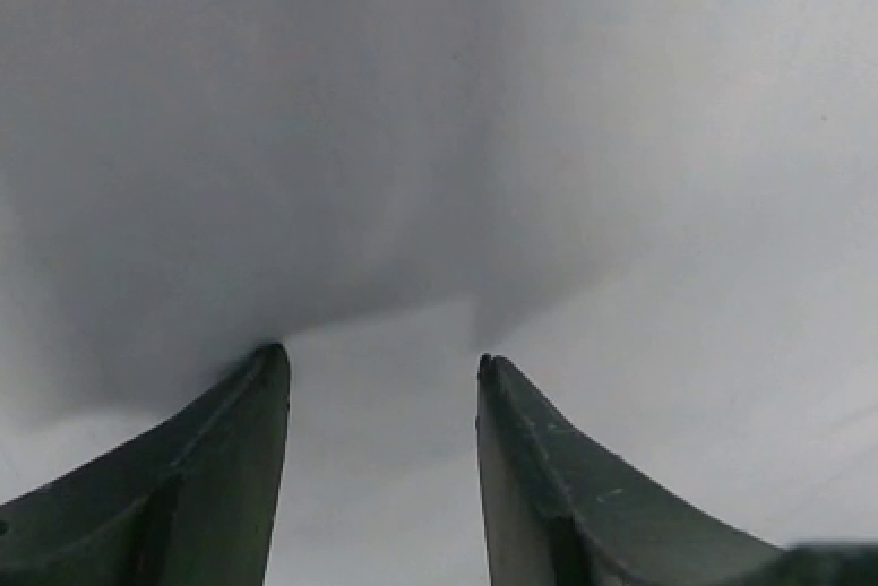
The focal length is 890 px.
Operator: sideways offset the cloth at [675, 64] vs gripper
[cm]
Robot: 4.5 cm to the right
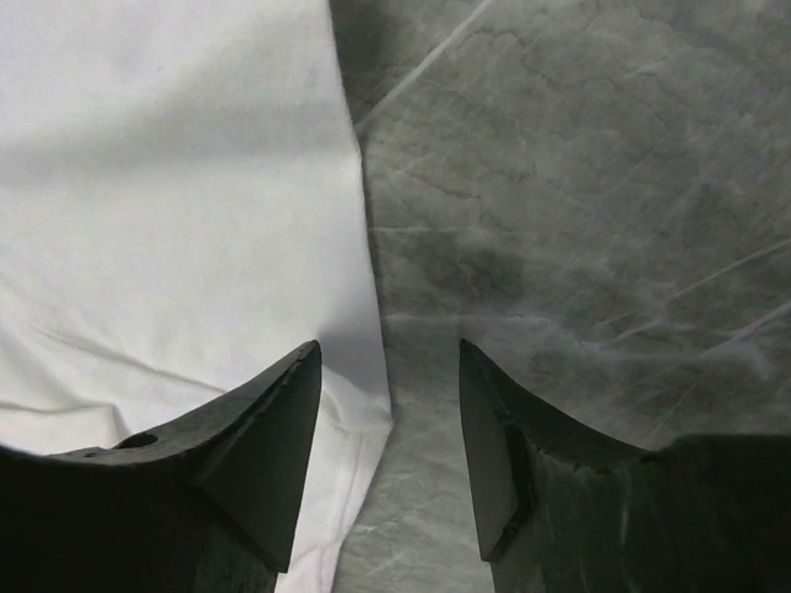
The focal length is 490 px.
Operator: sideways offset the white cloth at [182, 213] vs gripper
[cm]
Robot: 5.7 cm to the left
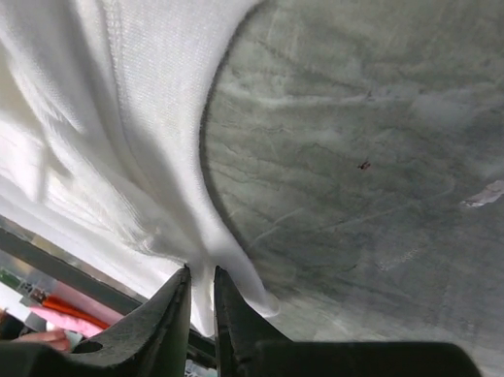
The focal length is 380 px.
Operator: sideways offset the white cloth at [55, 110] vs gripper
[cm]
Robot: 3.4 cm to the left
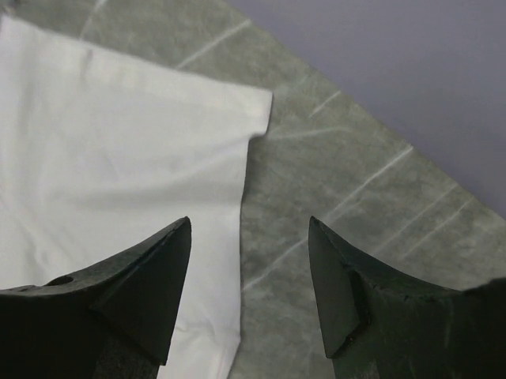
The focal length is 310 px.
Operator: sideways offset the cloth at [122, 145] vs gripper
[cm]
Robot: 8.4 cm to the left
